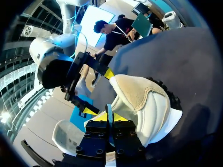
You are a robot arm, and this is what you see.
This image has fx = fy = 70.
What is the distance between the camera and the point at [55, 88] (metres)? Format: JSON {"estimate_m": 2.051}
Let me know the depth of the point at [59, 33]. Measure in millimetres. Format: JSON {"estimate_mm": 3434}
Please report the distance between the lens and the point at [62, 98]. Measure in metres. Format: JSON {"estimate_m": 2.054}
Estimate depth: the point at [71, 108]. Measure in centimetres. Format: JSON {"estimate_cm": 211.1}
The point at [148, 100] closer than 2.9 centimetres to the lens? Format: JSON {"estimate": false}
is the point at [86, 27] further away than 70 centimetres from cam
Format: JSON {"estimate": true}
